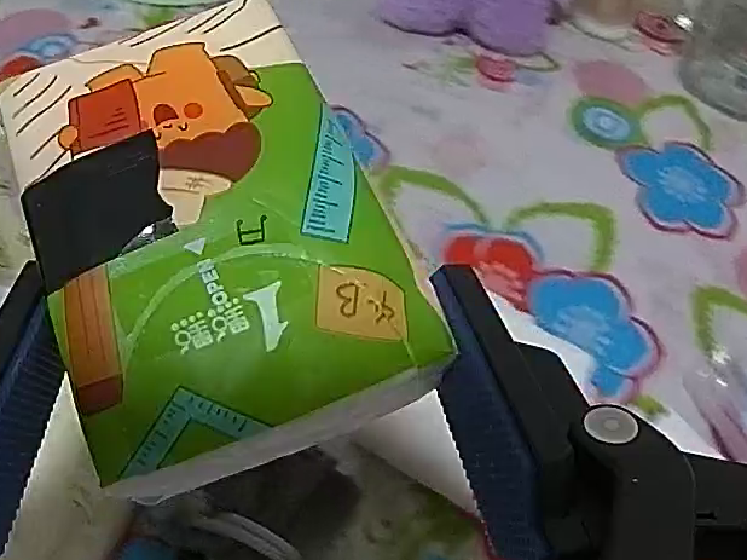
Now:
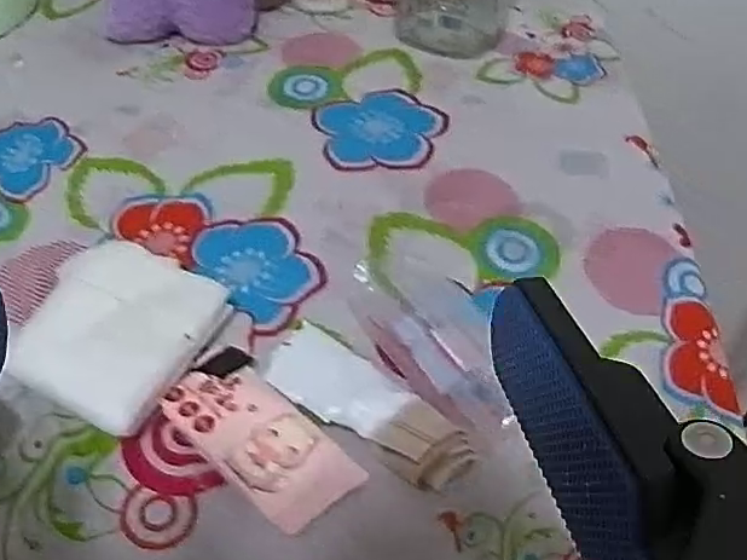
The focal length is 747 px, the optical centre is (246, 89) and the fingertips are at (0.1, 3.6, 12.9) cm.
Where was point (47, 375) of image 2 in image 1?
[407, 441]
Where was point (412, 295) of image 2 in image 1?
out of view
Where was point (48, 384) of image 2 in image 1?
[408, 452]
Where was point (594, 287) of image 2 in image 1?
out of view
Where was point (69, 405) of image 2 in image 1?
[431, 480]
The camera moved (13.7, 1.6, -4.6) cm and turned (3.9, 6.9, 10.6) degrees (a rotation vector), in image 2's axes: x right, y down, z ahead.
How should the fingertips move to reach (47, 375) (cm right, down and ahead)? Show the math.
Same point in image 1: (407, 441)
Lens distortion: too large to triangulate
Depth: about 27.9 cm
Right of the camera: about -8.0 cm
Down from the camera: about 11.6 cm
From the fingertips = (right, down, depth) - fingertips = (-8.0, 11.6, 27.9) - (0.1, 3.6, 12.9) = (-8.1, 8.0, 15.0) cm
Would the fingertips close on that exact spot? no
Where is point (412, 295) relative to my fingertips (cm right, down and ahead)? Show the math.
Same point in image 1: out of view, so can't triangulate
Depth: about 30.3 cm
Right of the camera: about 7.1 cm
Down from the camera: about 8.8 cm
From the fingertips = (right, down, depth) - fingertips = (7.1, 8.8, 30.3) - (0.1, 3.6, 12.9) = (7.0, 5.2, 17.4) cm
Would the fingertips close on that exact spot? no
